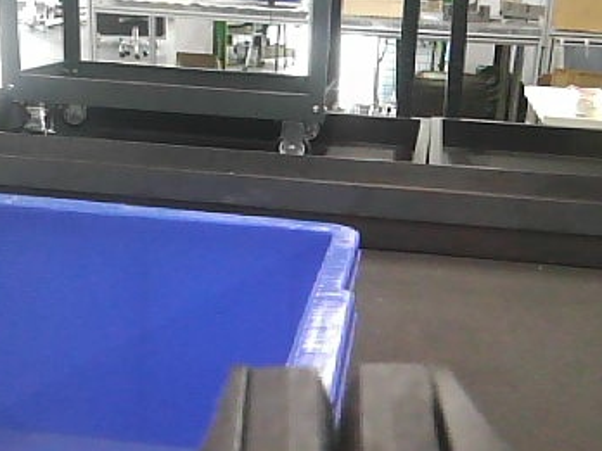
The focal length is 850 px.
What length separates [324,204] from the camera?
3.367 ft

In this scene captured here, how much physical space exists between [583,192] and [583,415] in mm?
584

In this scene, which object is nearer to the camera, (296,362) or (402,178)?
(296,362)

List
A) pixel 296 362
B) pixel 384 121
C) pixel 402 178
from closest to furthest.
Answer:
pixel 296 362 < pixel 402 178 < pixel 384 121

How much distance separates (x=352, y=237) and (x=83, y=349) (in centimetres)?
20.1

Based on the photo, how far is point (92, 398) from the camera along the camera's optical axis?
59.6 cm

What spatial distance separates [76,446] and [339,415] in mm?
528

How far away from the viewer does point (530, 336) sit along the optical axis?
0.83m

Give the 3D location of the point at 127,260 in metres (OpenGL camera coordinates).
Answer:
(-0.112, -0.022, -0.564)

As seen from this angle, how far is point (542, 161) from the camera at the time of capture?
1.76 metres

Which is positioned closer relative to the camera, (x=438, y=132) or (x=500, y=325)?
(x=500, y=325)

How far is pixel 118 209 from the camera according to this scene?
0.56 metres

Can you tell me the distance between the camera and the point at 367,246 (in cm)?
103.4

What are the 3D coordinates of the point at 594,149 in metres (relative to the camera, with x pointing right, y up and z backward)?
(0.637, 0.165, -1.844)

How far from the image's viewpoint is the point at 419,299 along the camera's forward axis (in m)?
0.91

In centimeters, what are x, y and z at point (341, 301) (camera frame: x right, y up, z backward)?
(2.1, -3.8, -42.6)

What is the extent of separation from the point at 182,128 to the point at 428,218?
890mm

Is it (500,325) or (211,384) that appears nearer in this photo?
(211,384)

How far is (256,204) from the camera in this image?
1043 millimetres

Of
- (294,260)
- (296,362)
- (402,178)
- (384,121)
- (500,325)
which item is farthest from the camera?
(384,121)

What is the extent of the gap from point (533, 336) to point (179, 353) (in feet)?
1.30

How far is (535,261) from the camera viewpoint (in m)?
1.02

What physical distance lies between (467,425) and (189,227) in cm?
46.1
